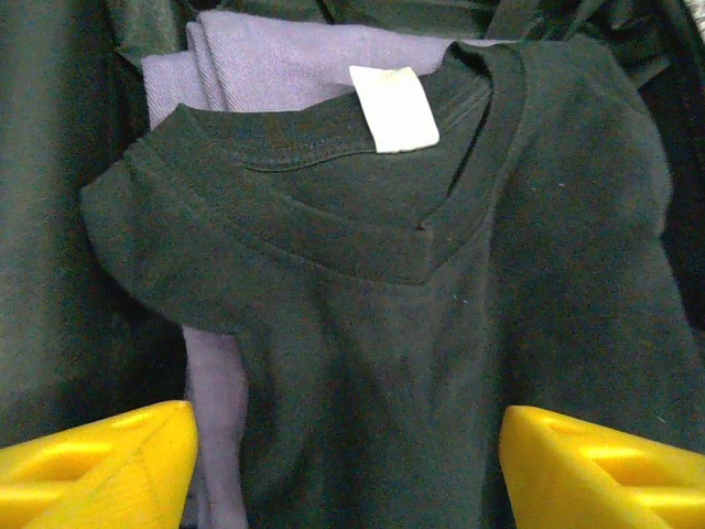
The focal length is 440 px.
- Horizontally in the image, is the black garment near (402, 297) on the left or the right of the grey cloth near (246, 63)?
= right
- Is the grey cloth near (246, 63) located up or down from the black garment near (402, 297), as seen in the picture?
= up
